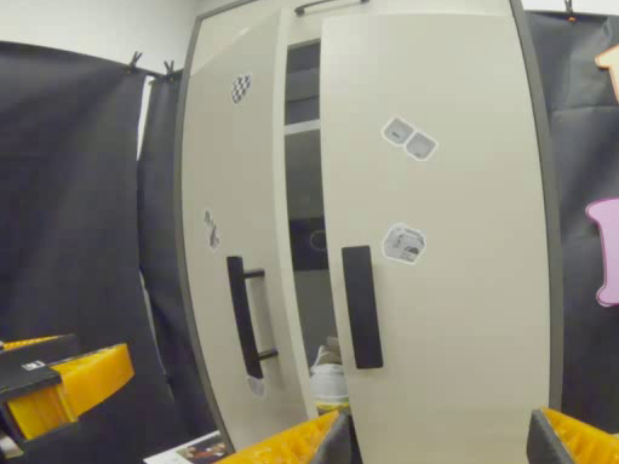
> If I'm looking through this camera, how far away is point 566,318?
80.2 cm
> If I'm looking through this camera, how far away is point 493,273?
38.3 cm
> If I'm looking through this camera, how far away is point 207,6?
132.6 cm
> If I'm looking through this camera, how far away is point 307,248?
79.1 cm
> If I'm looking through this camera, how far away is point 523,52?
38.7 cm
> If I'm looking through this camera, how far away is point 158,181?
116.0 cm
